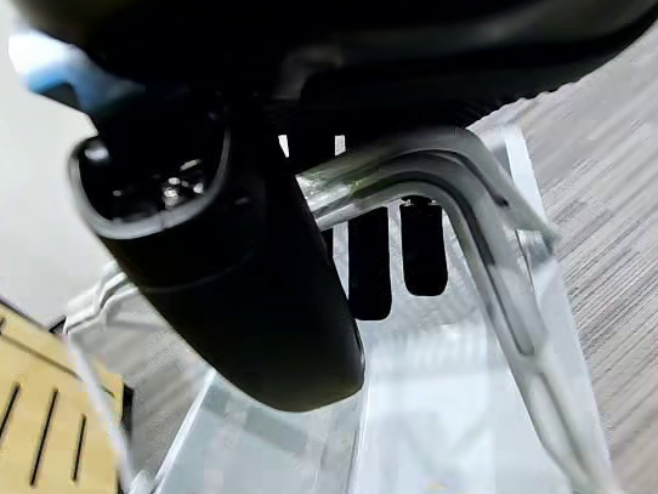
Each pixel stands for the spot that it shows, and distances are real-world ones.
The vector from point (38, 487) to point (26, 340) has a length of 45 cm.
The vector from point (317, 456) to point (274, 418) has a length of 7 cm.
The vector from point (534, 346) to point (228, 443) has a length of 32 cm.
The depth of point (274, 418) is 38 cm.
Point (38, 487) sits 76 cm from the camera.
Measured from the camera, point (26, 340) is 104 cm away.
